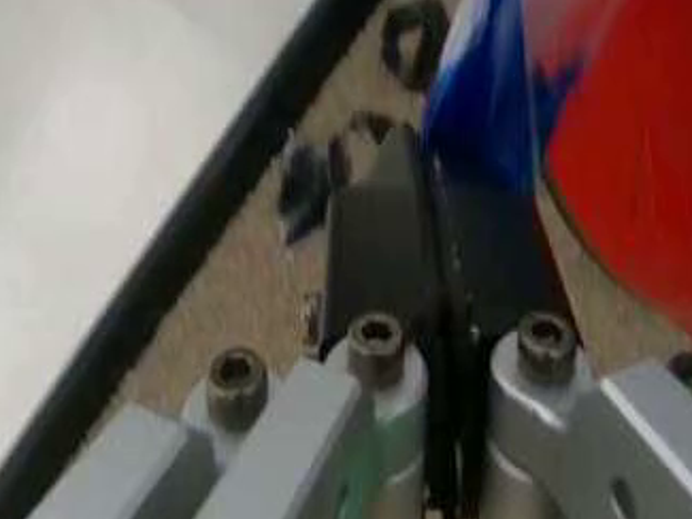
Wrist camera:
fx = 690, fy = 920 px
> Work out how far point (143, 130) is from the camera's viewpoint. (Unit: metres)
0.397
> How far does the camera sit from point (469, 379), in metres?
0.099
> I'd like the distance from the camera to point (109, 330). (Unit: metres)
0.463
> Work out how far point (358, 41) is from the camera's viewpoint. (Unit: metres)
0.490
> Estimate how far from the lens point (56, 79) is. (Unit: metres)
0.340
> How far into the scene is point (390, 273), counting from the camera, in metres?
0.108
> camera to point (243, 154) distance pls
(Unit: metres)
0.468
